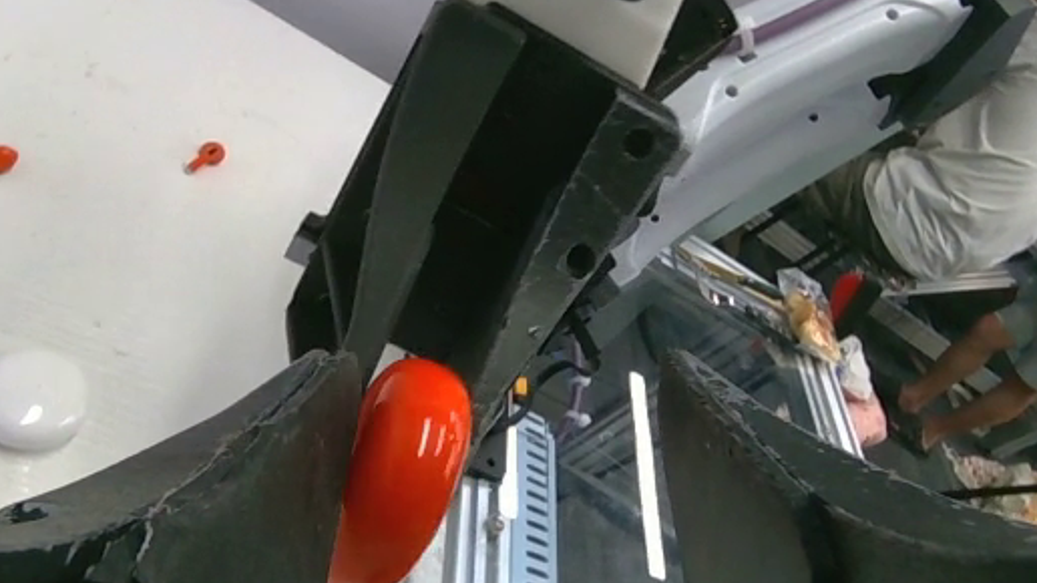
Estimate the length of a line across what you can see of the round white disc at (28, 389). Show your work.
Real span ≈ 4.8 cm
Opposite edges: (28, 350), (28, 453)
Apparent span = 453 − 350 = 103 px
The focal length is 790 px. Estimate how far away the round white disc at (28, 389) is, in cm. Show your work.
Depth = focal length × real span ÷ apparent span = 790 × 4.8 ÷ 103 = 36.8 cm
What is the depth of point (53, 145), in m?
0.468
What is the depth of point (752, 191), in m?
0.501
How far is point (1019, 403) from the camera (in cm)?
262.2
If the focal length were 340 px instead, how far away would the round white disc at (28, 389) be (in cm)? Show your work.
Depth = focal length × real span ÷ apparent span = 340 × 4.8 ÷ 103 = 15.8 cm
